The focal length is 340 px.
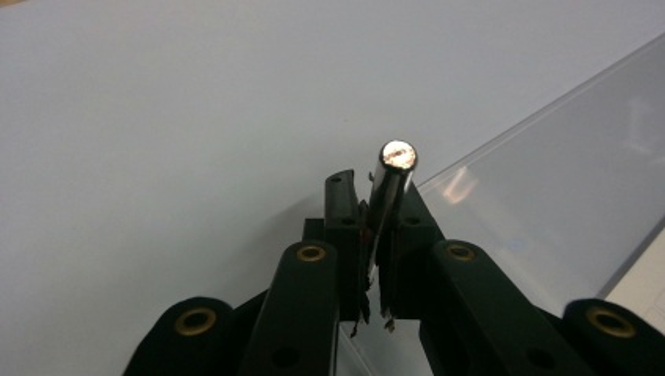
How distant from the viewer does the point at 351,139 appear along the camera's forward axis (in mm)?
143

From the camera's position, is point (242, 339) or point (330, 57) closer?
point (242, 339)

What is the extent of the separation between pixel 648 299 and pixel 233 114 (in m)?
0.167

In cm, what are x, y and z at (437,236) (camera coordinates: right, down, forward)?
(2.5, 1.1, 7.9)

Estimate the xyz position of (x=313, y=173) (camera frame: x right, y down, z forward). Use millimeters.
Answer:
(-7, -5, 134)

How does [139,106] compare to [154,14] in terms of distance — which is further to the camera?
[154,14]

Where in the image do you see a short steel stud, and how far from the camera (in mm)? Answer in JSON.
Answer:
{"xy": [398, 156], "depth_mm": 68}

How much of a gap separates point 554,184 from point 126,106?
0.182 meters

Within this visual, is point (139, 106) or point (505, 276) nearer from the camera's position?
point (505, 276)

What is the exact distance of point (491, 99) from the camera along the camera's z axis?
15.8cm

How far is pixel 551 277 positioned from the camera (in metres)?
0.116

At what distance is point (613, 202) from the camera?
13.2 centimetres

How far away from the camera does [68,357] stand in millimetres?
98

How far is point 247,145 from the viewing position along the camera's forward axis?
139 millimetres

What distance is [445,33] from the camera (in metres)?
0.182

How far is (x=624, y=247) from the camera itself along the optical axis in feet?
0.401

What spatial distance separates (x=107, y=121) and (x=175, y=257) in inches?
2.82

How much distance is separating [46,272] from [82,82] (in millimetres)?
89
